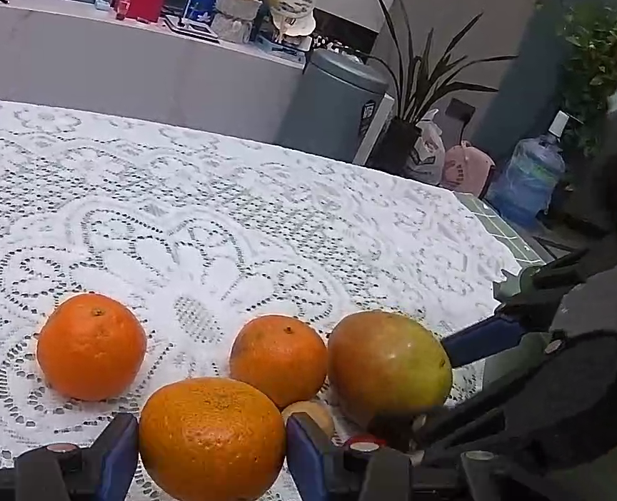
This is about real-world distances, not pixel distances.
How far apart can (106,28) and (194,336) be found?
1.338 meters

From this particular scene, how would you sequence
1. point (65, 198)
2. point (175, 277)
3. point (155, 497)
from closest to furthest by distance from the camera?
1. point (155, 497)
2. point (175, 277)
3. point (65, 198)

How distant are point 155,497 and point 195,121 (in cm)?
153.4

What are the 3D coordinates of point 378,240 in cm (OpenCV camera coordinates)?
(6.3, -1.0, 48.1)

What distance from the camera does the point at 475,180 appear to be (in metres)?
2.228

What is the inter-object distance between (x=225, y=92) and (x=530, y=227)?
1666mm

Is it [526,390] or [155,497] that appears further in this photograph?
[155,497]

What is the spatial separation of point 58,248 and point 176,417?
7.77 inches

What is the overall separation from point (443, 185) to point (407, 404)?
2168 mm

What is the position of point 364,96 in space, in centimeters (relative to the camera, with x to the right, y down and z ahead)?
(17.5, -45.4, 153.3)

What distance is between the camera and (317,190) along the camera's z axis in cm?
52.2

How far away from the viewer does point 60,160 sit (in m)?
0.373

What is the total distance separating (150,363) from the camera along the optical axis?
24.4cm

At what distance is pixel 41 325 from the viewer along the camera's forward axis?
233mm

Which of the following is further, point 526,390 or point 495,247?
point 495,247

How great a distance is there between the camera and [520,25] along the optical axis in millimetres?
2233

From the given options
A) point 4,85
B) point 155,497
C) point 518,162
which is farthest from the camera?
point 518,162

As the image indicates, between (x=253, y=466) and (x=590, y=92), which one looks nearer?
(x=253, y=466)

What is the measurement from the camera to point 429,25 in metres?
2.023

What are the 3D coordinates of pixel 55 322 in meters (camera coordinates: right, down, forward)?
(-0.103, 0.029, 0.199)

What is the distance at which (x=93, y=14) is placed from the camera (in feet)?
4.361

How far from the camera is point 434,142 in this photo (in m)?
2.153

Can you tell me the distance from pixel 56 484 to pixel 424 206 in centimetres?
58.1
